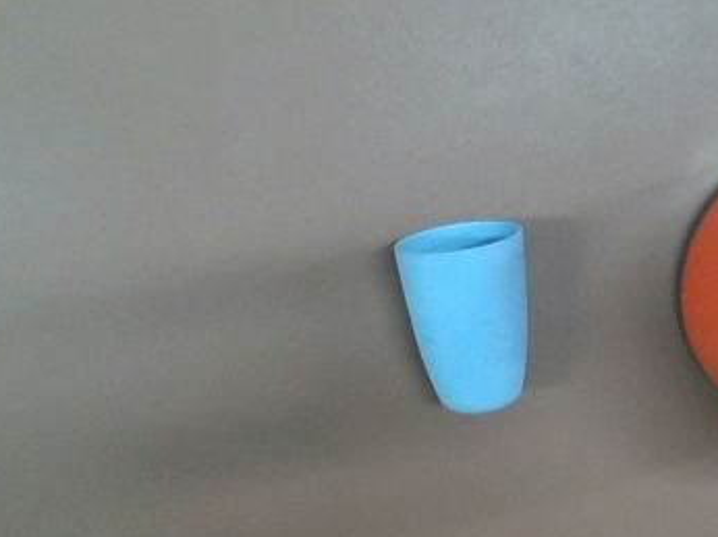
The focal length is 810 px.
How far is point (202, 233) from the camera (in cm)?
51.3
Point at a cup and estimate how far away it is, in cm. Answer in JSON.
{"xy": [463, 268], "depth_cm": 44.4}
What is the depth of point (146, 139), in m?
0.499
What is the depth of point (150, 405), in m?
0.543
